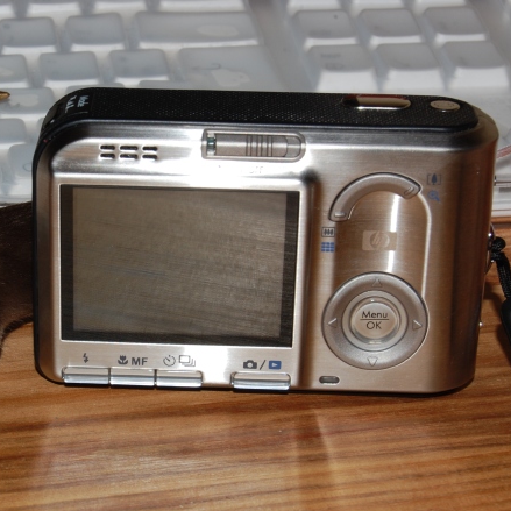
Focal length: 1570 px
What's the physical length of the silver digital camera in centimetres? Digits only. 9.1
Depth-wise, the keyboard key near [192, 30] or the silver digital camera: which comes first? silver digital camera
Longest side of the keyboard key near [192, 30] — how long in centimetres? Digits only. 3.1
